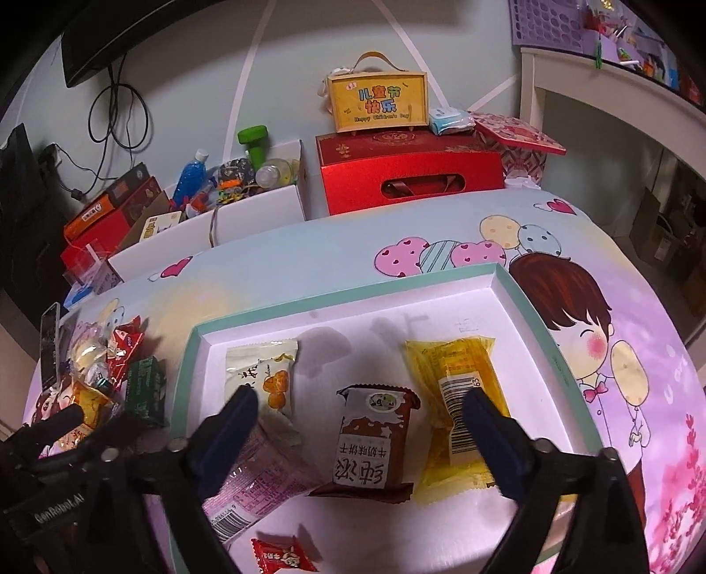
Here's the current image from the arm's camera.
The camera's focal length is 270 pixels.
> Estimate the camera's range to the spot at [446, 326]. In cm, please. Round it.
approx. 22 centimetres
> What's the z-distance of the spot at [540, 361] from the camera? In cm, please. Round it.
approx. 18 centimetres
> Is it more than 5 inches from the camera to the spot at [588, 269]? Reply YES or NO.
YES
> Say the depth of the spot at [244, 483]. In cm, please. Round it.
approx. 12 centimetres
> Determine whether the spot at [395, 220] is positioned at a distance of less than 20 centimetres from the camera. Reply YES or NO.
NO
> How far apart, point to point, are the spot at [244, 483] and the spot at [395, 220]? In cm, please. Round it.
approx. 32 centimetres
